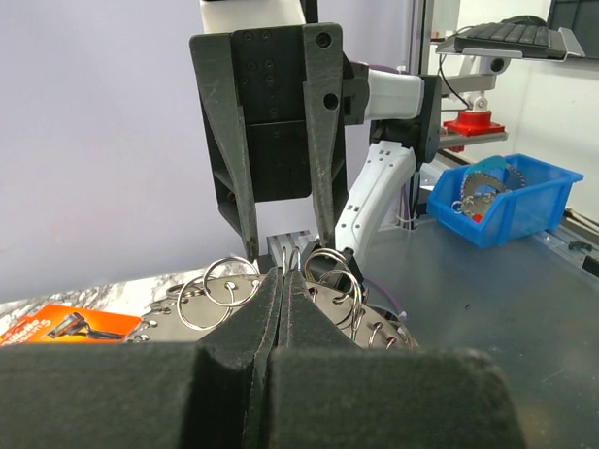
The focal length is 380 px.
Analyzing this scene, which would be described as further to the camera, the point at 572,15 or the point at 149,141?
the point at 572,15

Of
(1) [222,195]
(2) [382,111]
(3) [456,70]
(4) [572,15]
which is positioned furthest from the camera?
(4) [572,15]

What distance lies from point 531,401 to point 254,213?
443 millimetres

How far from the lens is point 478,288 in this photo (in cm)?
62.1

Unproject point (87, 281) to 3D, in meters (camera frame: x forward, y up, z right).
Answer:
(0.737, -0.112, -0.412)

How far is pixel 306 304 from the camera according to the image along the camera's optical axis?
0.104 metres

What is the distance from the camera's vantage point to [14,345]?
34 mm

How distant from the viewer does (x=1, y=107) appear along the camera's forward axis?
0.580m

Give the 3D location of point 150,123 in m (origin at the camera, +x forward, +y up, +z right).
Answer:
(0.637, 0.169, -0.248)

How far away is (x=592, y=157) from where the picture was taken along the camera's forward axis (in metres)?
2.199

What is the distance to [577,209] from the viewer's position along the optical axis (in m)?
2.357

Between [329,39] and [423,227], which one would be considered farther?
[423,227]

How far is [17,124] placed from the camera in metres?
0.594

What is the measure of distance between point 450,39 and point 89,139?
0.590 meters

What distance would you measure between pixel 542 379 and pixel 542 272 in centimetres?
24.9

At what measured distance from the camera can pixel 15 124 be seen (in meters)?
0.593

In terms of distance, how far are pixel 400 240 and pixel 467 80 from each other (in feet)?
1.113

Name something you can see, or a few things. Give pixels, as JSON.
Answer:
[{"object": "keyring", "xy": [222, 293]}]
